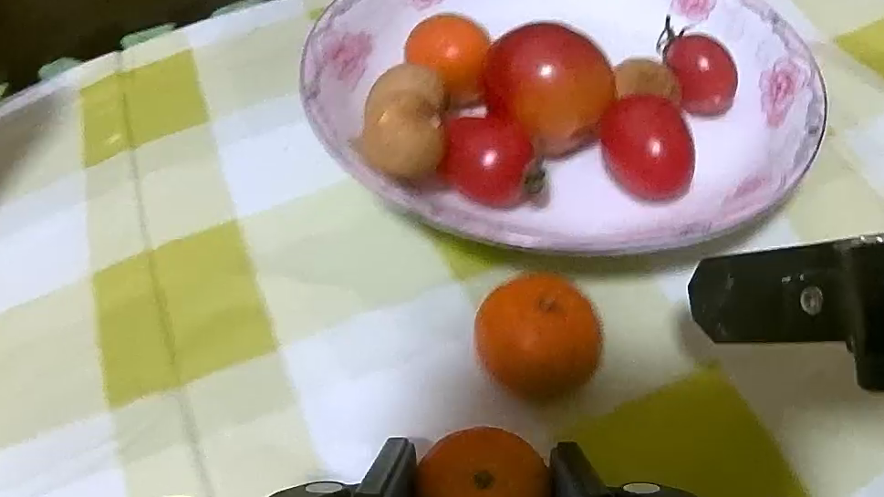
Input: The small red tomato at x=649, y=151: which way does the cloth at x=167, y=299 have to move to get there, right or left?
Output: Right
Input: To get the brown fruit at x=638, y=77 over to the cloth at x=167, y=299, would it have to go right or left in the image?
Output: Left
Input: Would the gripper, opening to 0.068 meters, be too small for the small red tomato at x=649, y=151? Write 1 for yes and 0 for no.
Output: 0
